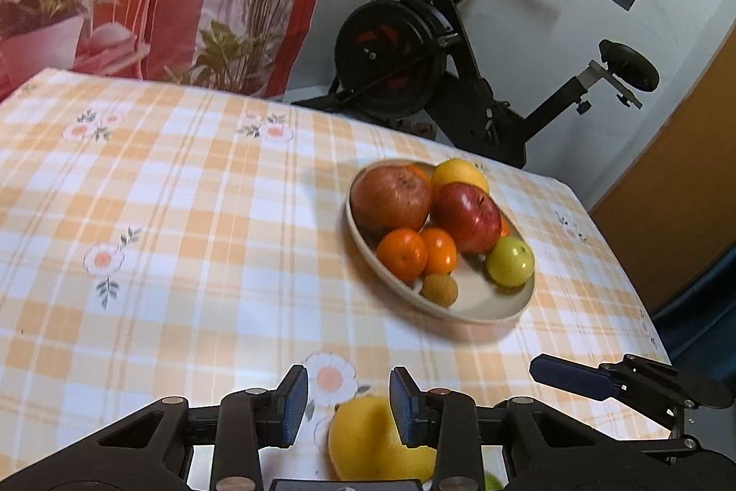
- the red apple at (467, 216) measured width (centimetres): 7
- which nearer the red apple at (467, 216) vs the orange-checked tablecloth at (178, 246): orange-checked tablecloth
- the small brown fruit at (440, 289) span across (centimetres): 3
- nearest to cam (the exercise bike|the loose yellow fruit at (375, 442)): loose yellow fruit
